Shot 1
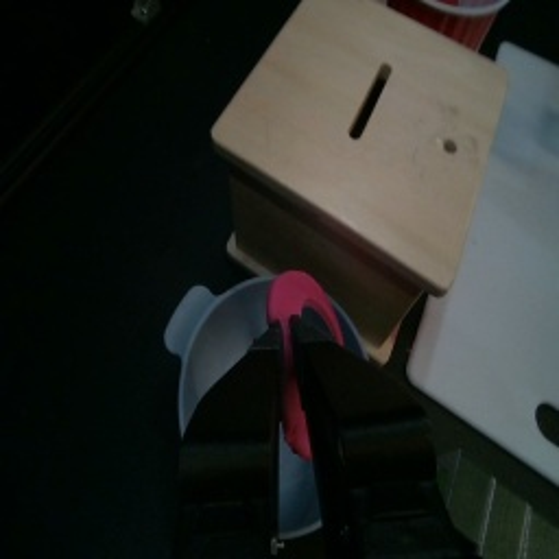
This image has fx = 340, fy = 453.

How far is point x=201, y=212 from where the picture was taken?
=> around 383 mm
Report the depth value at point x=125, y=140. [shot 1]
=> around 415 mm
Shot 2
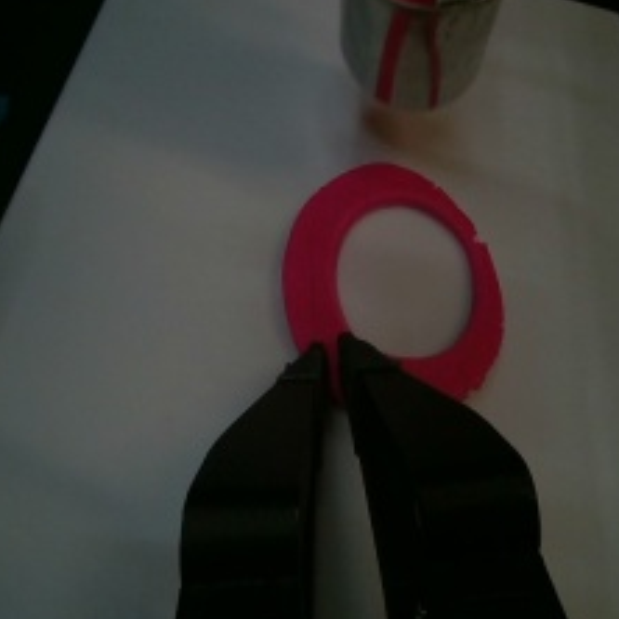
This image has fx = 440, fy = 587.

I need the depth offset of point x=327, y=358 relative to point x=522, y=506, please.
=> around 73 mm
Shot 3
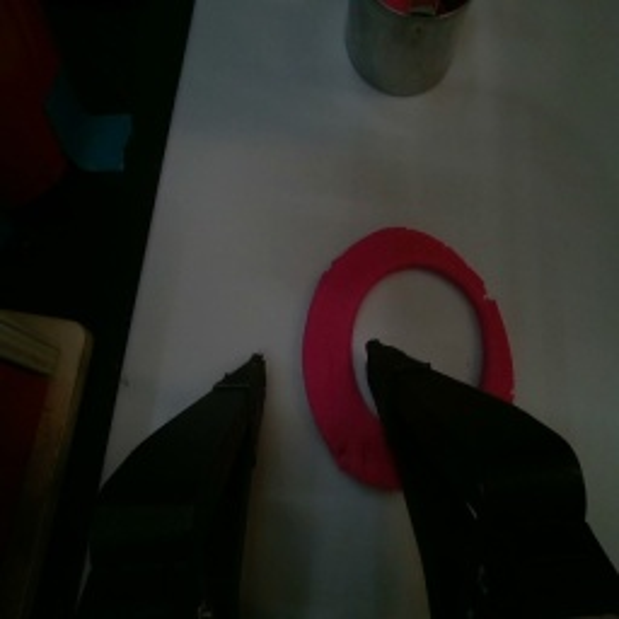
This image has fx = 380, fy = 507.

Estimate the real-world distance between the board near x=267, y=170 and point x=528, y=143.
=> around 123 mm
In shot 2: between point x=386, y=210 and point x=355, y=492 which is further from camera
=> point x=386, y=210
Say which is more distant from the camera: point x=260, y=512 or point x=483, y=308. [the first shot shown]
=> point x=483, y=308
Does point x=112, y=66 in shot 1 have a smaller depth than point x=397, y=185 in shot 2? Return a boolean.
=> false
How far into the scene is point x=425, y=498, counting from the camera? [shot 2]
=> around 72 mm
